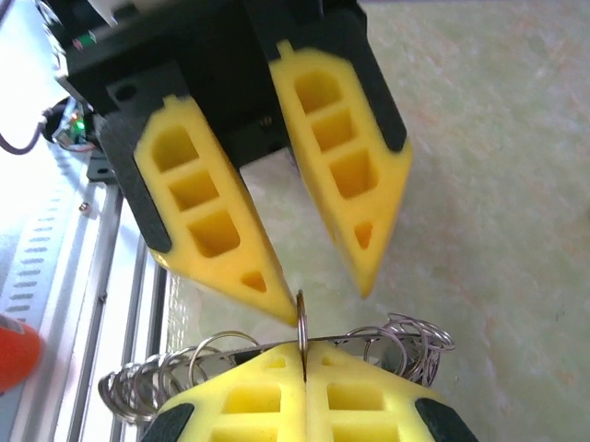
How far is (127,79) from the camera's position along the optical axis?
3.96 inches

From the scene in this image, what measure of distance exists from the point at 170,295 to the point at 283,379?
262 millimetres

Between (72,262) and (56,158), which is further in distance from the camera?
(56,158)

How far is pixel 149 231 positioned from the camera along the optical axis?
0.291 feet

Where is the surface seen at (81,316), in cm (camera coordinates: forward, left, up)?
(29.6, 18.0, -7.9)

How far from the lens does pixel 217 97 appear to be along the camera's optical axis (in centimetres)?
12.1

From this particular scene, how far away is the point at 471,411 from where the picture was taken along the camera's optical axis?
0.875 feet

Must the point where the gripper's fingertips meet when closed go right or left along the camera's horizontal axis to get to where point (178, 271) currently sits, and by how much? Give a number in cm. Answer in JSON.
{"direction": "left", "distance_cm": 3.1}

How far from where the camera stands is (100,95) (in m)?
0.103

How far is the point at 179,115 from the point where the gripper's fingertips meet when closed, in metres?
0.072

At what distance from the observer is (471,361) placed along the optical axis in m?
0.285

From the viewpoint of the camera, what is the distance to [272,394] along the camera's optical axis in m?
0.072

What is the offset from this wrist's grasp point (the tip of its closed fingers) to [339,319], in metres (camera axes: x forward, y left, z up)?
(0.207, -0.033, -0.046)

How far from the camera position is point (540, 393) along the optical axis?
0.898ft

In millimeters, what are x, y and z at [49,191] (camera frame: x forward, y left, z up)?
(358, 250, 30)

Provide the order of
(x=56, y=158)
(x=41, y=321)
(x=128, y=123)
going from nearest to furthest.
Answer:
(x=128, y=123), (x=41, y=321), (x=56, y=158)

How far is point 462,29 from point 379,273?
42.1 cm

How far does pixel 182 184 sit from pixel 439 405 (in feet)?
0.244

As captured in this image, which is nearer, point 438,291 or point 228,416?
point 228,416

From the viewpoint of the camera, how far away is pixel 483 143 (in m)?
0.406

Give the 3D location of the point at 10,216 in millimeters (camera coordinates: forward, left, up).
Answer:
(346, 279, 5)

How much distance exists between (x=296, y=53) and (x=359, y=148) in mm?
30

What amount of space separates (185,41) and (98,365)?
0.271 metres

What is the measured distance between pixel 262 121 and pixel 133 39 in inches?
2.07

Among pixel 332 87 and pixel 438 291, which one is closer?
pixel 332 87

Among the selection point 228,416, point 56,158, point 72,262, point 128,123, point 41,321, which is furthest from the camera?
point 56,158

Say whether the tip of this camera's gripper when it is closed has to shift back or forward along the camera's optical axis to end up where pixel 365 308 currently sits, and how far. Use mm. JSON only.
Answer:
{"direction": "forward", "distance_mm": 212}
